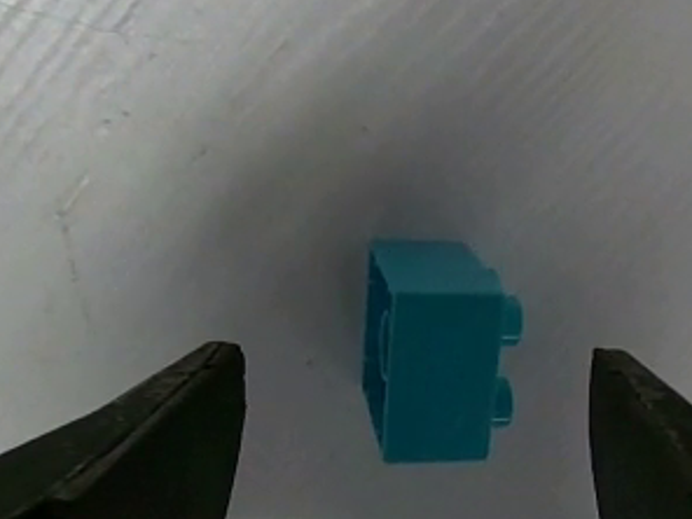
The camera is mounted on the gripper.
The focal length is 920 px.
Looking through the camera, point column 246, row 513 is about 193 mm away.
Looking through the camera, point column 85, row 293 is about 176 mm away.
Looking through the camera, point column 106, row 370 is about 181 mm away.
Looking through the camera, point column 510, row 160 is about 177 mm away.
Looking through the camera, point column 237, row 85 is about 168 mm away.
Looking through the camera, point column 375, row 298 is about 173 mm away.
